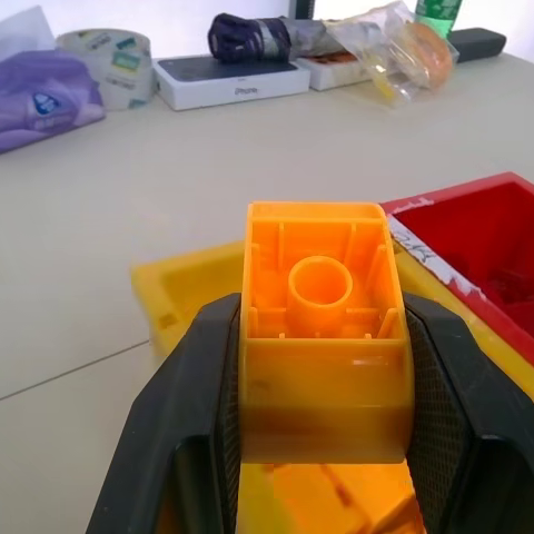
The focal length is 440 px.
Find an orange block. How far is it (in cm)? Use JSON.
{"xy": [326, 384], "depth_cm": 7.7}
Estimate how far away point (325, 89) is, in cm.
57.5
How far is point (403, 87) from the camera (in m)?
0.567
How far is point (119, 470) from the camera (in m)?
0.058
